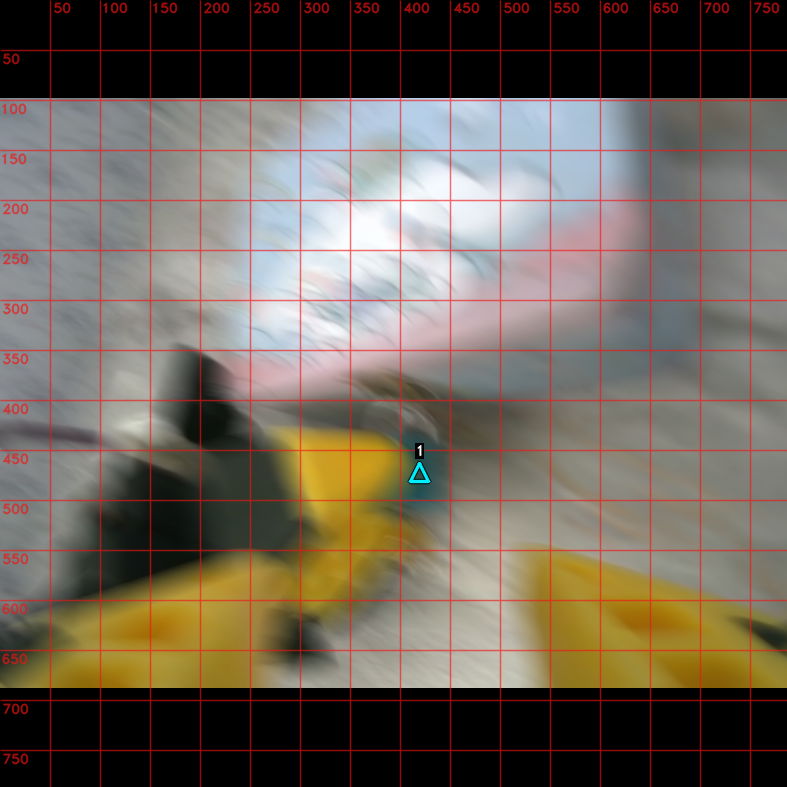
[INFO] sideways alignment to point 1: 0.7 cm right
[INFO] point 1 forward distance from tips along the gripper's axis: 6.1 cm
